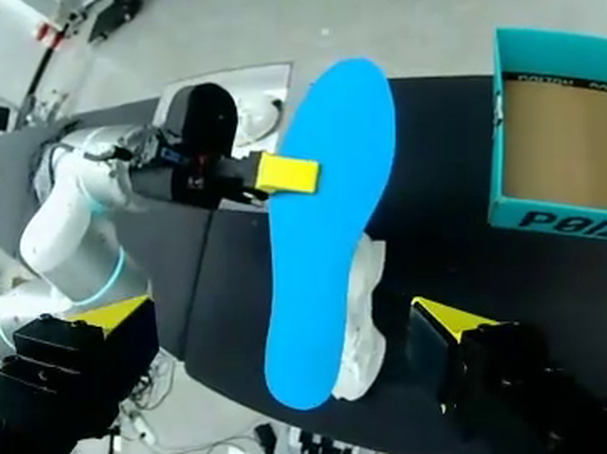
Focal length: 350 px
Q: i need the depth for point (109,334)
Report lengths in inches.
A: 3.1 inches
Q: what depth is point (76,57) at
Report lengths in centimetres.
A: 327.0 centimetres
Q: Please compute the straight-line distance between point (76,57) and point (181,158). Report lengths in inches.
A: 174.5 inches
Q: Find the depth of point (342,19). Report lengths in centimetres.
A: 170.5 centimetres
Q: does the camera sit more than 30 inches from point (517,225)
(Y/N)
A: N
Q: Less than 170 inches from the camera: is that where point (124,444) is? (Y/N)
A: Y
